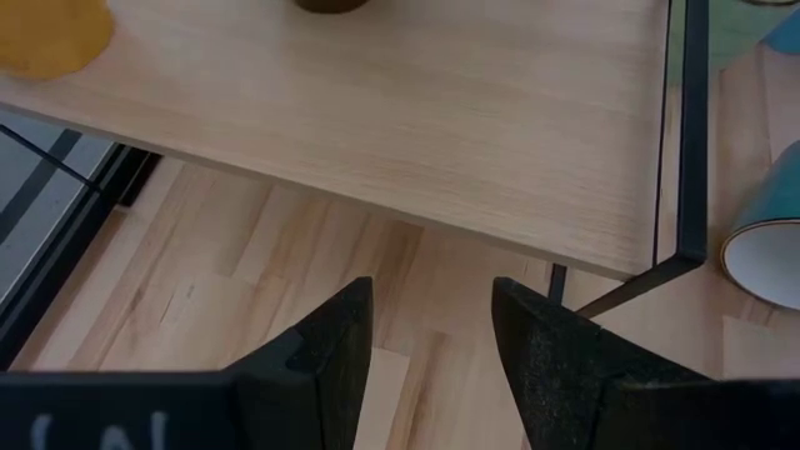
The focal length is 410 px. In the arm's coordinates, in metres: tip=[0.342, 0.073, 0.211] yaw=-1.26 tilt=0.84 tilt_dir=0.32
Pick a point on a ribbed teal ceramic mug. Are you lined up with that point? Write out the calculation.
Ribbed teal ceramic mug: at (763, 244)
Where the gripper would land if it went straight down: (421, 391)
Gap right in the image ≈ 0.258 m
Gap up in the image ≈ 0.098 m
Image right, in the arm's axes = (cos(yaw), sin(yaw)) = (cos(-1.26), sin(-1.26)) = (0.306, -0.952)
Image up, in the arm's axes = (-sin(yaw), cos(yaw)) = (0.952, 0.306)
Move = gap right × image right + gap up × image up = 0.258 × (0.306, -0.952) + 0.098 × (0.952, 0.306) = (0.172, -0.216) m
Target = tip + move = (0.342, 0.073) + (0.172, -0.216) = (0.514, -0.143) m
Distance to move = √(0.172² + (-0.216)²) = 0.276 m
Lined up (within 0.02 m)? 0.276 ≥ 0.02, so no
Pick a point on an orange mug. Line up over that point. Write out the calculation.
Orange mug: at (56, 31)
Where the gripper would land if it went straight down: (421, 391)
Gap right in the image ≈ -0.200 m
Gap up in the image ≈ 0.163 m
Image right, in the arm's axes = (cos(yaw), sin(yaw)) = (cos(-1.26), sin(-1.26)) = (0.306, -0.952)
Image up, in the arm's axes = (-sin(yaw), cos(yaw)) = (0.952, 0.306)
Move = gap right × image right + gap up × image up = -0.200 × (0.306, -0.952) + 0.163 × (0.952, 0.306) = (0.094, 0.240) m
Target = tip + move = (0.342, 0.073) + (0.094, 0.240) = (0.436, 0.313) m
Distance to move = √(0.094² + 0.240²) = 0.258 m
Lined up before moving (within 0.02 m)? 0.258 ≥ 0.02, so no
